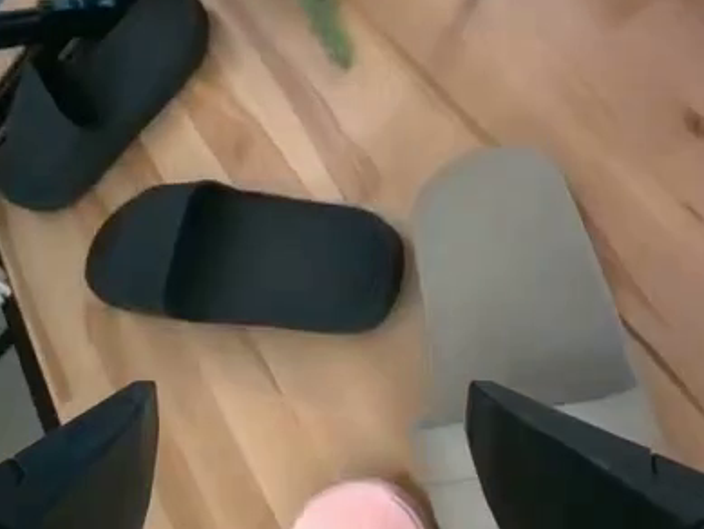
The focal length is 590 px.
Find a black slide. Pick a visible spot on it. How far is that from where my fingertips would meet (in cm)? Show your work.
Where the fingertips would meet: at (329, 408), depth: about 10.9 cm
Black slide: at (221, 254), depth: about 38.3 cm
Ahead = object depth - fingertip depth = 38.3 - 10.9 = 27.4 cm
Right of the fingertips: about -4.4 cm
Down from the fingertips: about -5.3 cm
Straight-line distance = sqrt(ahead^2 + right^2 + down^2) = sqrt(27.4^2 + (-4.4)^2 + (-5.3)^2) = 28.3 cm
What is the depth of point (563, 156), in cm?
30.9
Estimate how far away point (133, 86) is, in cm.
45.5
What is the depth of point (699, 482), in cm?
6.6
